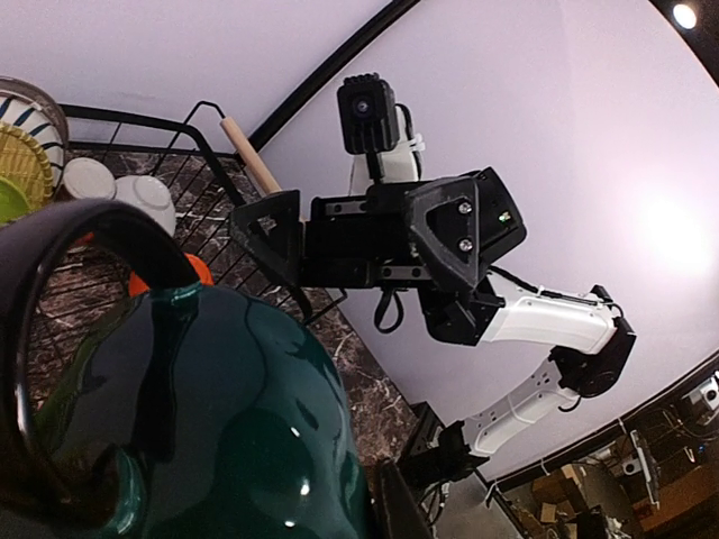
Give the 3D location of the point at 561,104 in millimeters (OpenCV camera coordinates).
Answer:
(410, -321, 625)

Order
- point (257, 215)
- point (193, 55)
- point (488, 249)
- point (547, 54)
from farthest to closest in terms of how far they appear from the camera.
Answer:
point (547, 54) > point (193, 55) > point (488, 249) > point (257, 215)

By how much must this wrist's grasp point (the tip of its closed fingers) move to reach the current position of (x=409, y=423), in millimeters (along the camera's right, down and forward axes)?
(118, 257, 642)

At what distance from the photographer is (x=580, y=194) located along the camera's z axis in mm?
644

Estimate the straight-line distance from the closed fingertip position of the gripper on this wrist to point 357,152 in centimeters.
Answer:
20.6

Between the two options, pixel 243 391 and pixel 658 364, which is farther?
pixel 658 364

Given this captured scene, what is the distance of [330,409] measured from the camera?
7.7 centimetres

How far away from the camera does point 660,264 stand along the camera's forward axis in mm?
595

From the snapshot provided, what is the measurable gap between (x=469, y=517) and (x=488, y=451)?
27.8 cm

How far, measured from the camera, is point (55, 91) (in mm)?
380

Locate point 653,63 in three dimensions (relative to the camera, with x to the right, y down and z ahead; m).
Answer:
(0.602, -0.411, 0.521)

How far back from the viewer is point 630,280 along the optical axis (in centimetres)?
62.6

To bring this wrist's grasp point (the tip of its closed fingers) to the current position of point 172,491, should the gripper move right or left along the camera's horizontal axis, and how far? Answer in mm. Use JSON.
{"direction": "left", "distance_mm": 30}

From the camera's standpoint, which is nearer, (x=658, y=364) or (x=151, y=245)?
(x=151, y=245)

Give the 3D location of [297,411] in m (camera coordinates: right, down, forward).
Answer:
(-0.010, 0.026, 0.069)

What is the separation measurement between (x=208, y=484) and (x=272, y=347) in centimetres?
3.3

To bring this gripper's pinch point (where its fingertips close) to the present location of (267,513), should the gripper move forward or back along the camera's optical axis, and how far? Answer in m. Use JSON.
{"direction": "back", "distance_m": 0.041}

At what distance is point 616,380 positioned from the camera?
402mm

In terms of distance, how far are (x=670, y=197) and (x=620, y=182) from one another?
115 mm

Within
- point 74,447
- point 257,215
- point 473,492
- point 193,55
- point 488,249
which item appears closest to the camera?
point 74,447

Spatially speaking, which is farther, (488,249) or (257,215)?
(488,249)

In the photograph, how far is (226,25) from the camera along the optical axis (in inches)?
19.83

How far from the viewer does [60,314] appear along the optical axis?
0.333m

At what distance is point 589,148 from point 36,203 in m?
0.854

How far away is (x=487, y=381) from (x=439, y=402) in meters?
0.123

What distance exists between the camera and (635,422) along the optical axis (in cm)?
64.3

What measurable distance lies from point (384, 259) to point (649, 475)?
2.693 feet
